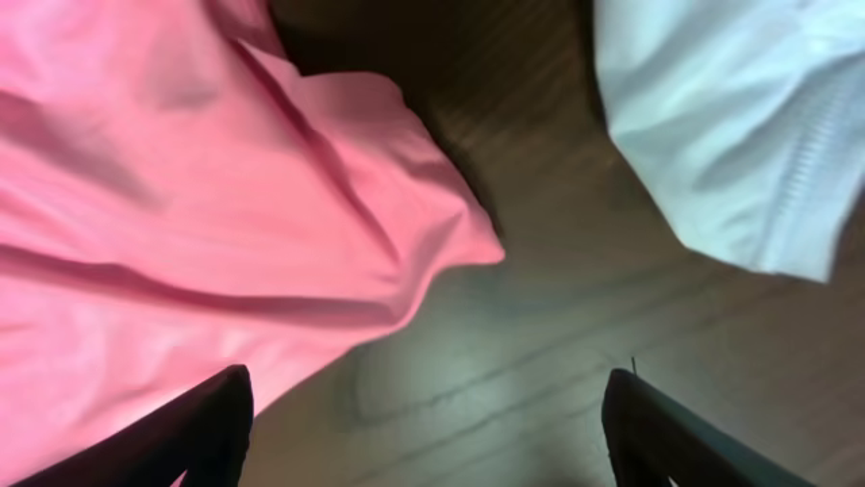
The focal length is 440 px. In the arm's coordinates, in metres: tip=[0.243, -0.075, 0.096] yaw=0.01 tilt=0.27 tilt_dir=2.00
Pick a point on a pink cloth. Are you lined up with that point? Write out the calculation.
Pink cloth: pixel (241, 211)
Where the gripper would land: (456, 274)
Error right in the image ≈ -0.102 m
Error up in the image ≈ 0.028 m
Image right, in the arm's axes = (cos(yaw), sin(yaw)) = (cos(0.01), sin(0.01)) = (1.000, 0.010)
Image up, in the arm's axes = (-sin(yaw), cos(yaw)) = (-0.010, 1.000)
Move = error right * image right + error up * image up = -0.102 * (1.000, 0.010) + 0.028 * (-0.010, 1.000) = (-0.102, 0.027) m
Goal = tip + move = (0.243, -0.075) + (-0.102, 0.027) = (0.141, -0.048) m
Distance to move = sqrt((-0.102)^2 + 0.027^2) = 0.106 m
Lined up (within 0.02 m)? 0.106 >= 0.02, so no
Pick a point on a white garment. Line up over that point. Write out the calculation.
White garment: pixel (731, 75)
Where the gripper would land: (456, 274)
Error right in the image ≈ 0.095 m
Error up in the image ≈ 0.081 m
Image right, in the arm's axes = (cos(yaw), sin(yaw)) = (cos(0.01), sin(0.01)) = (1.000, 0.010)
Image up, in the arm's axes = (-sin(yaw), cos(yaw)) = (-0.010, 1.000)
Move = error right * image right + error up * image up = 0.095 * (1.000, 0.010) + 0.081 * (-0.010, 1.000) = (0.094, 0.082) m
Goal = tip + move = (0.243, -0.075) + (0.094, 0.082) = (0.337, 0.007) m
Distance to move = sqrt(0.094^2 + 0.082^2) = 0.125 m
Lined up before the move (within 0.02 m)? 0.125 >= 0.02, so no
